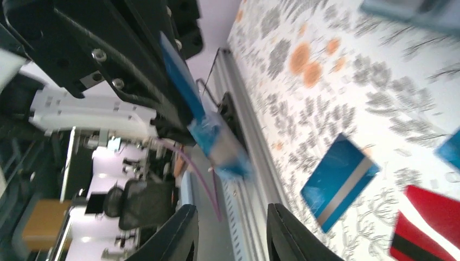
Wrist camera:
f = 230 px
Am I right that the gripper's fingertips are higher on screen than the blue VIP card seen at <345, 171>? no
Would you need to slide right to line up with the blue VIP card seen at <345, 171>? yes
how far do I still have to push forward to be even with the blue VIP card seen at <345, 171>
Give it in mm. approx. 108 millimeters
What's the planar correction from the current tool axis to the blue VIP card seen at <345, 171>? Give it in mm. 100 millimeters right; 52 millimeters down
